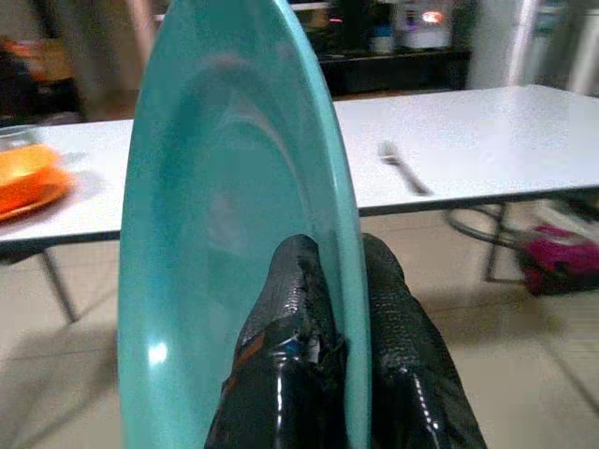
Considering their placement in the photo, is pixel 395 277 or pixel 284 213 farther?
pixel 284 213

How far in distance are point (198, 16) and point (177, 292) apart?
13.1 centimetres

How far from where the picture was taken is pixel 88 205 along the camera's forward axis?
1.766ft

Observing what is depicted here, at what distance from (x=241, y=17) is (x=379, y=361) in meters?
0.092

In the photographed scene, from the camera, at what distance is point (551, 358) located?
1004 mm

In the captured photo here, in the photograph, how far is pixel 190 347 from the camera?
18.5 centimetres

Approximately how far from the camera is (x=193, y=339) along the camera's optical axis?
0.604ft

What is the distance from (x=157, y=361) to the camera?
0.192 metres

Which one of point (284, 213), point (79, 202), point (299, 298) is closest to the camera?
point (299, 298)

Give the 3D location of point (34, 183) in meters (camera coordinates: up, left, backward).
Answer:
(0.052, 0.371, -0.532)

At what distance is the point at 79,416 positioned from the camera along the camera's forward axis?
938 mm

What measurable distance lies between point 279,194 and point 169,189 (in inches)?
3.86

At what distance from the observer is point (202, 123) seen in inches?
6.24

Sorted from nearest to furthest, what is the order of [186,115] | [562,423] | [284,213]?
[284,213] < [186,115] < [562,423]

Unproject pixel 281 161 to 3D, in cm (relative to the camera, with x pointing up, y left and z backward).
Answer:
(1.8, 0.5, -11.4)

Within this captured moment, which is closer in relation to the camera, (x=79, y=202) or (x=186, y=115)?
(x=186, y=115)

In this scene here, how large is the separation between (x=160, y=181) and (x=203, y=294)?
6.3 cm

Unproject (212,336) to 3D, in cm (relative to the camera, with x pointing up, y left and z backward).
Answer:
(-5.2, 3.8, -17.0)

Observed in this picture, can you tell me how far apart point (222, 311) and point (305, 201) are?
85 mm

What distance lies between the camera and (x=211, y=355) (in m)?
0.171

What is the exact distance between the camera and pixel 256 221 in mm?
129
